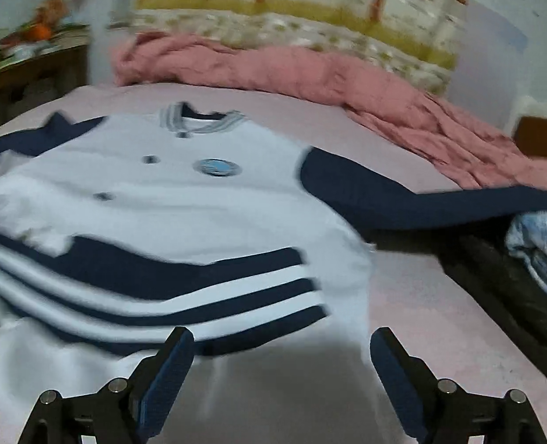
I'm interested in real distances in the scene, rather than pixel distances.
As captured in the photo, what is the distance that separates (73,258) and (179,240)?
0.101 metres

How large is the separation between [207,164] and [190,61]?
72.2cm

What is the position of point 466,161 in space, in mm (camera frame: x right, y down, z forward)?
(489, -173, 557)

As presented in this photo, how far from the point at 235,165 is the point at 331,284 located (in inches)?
9.36

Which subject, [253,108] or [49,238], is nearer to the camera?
[49,238]

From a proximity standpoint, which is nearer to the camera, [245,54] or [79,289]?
[79,289]

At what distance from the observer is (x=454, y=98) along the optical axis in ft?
3.311

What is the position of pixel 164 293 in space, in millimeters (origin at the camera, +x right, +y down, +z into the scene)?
(-80, 50, 181)

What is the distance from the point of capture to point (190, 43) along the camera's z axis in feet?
2.880

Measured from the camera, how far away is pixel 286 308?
163mm

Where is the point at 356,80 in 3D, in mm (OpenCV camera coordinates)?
(268, -480, 789)

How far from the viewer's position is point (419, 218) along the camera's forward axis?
24.2 centimetres

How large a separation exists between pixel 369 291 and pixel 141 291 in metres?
0.191

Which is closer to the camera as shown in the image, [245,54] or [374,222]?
[374,222]

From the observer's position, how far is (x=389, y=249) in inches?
11.13

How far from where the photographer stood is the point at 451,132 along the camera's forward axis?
602 millimetres

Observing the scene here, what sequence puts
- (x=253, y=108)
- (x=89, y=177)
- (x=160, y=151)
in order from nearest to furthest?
(x=89, y=177)
(x=160, y=151)
(x=253, y=108)

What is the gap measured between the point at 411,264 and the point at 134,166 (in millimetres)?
371

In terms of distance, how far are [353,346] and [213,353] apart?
9.0 centimetres

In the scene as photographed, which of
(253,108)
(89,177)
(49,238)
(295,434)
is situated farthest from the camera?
(253,108)

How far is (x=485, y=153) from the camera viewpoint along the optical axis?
0.542 metres

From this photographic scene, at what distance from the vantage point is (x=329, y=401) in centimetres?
12.9

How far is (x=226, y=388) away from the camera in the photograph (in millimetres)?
130
